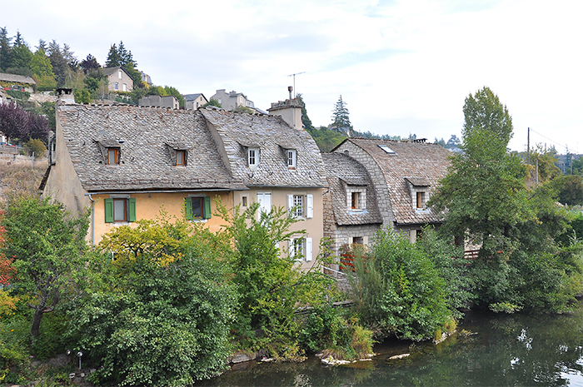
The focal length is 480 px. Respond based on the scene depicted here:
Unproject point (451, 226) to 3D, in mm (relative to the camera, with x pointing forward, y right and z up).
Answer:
(27375, 9074, -1885)

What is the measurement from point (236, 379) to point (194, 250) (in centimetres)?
505

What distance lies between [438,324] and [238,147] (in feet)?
43.6

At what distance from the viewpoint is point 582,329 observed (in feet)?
81.0

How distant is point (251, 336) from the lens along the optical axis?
19.4 m

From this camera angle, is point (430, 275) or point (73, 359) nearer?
point (73, 359)

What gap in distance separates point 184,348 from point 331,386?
5593 mm

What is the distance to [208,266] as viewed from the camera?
17.6m

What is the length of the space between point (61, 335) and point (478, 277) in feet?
66.9

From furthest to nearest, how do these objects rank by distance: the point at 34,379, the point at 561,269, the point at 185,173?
1. the point at 561,269
2. the point at 185,173
3. the point at 34,379

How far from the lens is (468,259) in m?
27.9

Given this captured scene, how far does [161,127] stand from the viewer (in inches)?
992

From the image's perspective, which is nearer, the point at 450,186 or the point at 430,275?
the point at 430,275

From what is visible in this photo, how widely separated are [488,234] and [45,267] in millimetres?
22233

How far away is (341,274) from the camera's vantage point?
83.7 feet

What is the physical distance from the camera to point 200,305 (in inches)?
666

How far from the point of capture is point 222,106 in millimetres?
76438

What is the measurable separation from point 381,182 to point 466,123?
97.1 ft

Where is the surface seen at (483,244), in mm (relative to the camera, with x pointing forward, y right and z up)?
(27156, 10778, -2852)

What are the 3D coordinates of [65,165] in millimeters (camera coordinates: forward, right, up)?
(22078, -10321, 1293)

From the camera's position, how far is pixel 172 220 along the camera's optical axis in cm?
2186

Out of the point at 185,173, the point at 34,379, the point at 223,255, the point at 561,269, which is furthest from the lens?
the point at 561,269

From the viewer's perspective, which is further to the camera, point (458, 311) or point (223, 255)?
point (458, 311)
